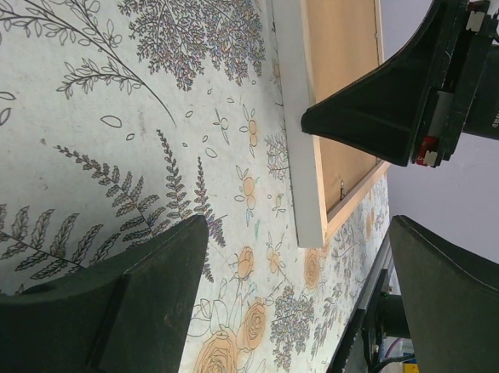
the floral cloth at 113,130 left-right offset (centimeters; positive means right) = -6
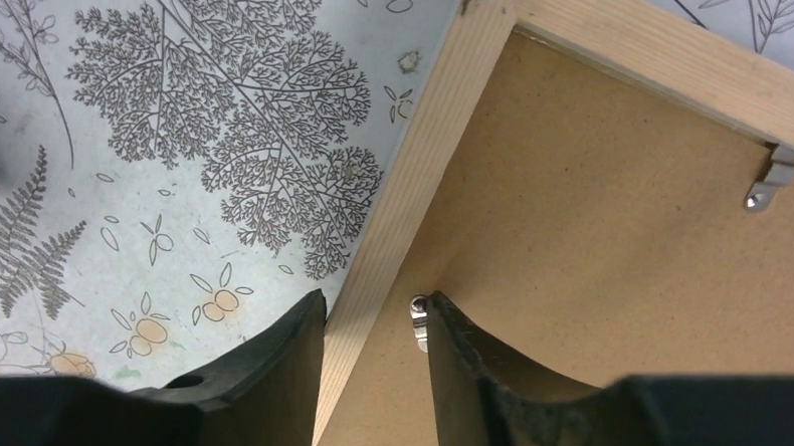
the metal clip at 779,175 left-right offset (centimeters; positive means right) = 12
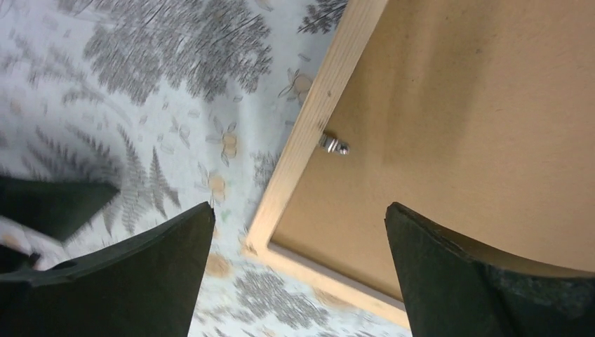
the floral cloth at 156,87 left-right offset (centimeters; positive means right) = -9
